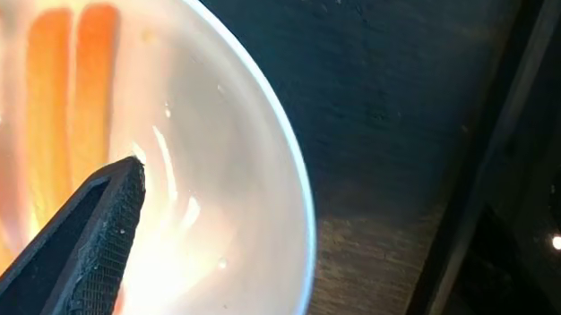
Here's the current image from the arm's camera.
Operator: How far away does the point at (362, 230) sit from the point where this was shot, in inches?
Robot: Maybe 6.2 in.
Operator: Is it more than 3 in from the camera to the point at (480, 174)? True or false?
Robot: true
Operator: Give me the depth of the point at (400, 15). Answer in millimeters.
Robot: Looks like 143 mm.
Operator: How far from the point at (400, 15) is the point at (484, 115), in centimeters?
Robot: Straight line: 3.4 cm.
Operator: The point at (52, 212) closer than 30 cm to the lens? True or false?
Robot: true
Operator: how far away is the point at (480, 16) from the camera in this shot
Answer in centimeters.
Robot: I'd say 14.1 cm.
